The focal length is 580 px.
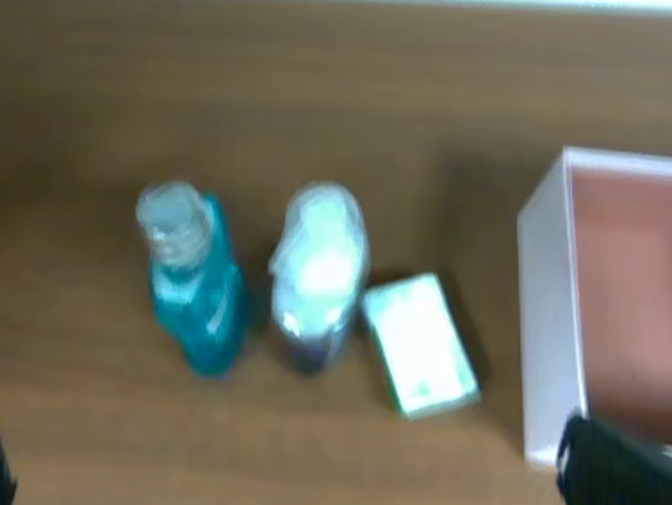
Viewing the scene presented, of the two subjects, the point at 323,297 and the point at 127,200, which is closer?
the point at 323,297

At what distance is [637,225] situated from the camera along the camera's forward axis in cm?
46.8

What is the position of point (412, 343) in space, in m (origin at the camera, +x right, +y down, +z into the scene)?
(0.051, 0.062, 0.402)

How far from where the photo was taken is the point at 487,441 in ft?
1.32

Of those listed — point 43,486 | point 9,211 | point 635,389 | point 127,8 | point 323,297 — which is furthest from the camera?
point 127,8

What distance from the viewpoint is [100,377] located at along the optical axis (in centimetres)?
40.7

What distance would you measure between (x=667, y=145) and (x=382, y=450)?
1.202 feet

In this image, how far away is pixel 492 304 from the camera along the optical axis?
1.468ft

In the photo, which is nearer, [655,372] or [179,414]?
[179,414]

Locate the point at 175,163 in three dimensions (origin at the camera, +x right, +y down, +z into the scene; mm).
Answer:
(-140, -78, 494)

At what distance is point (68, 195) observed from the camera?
474mm

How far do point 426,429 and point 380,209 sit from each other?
17.6 cm

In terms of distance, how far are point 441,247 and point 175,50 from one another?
1.049 ft

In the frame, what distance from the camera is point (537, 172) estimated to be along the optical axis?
0.51 meters

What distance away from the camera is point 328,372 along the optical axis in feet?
1.37

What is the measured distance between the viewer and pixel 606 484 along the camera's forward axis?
86 mm

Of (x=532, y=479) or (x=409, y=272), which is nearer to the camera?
(x=532, y=479)

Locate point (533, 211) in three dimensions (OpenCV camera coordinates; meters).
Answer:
(0.149, -0.031, 0.451)

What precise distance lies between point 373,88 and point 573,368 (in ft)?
1.02

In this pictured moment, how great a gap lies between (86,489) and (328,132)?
0.34 meters

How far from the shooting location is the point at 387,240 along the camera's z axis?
0.47 metres

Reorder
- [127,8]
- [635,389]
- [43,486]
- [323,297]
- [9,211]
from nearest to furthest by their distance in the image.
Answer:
[323,297] < [43,486] < [635,389] < [9,211] < [127,8]

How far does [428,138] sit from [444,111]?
0.115 ft
